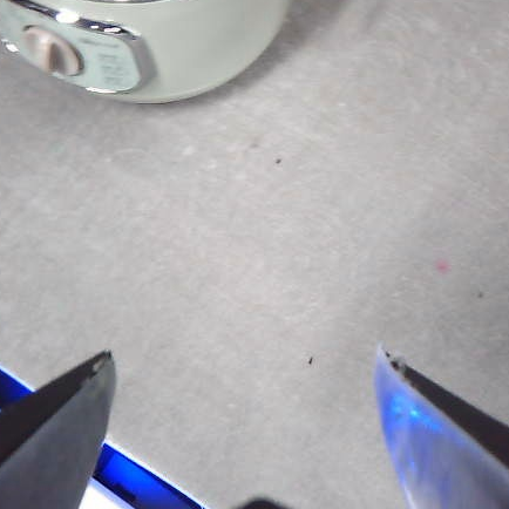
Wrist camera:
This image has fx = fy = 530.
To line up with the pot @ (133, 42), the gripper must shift left.
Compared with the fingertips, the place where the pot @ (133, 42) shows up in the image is higher.
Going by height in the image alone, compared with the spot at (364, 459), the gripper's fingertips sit higher.
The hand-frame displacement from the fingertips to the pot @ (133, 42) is 0.078 m to the left, 0.081 m up and 0.263 m forward.
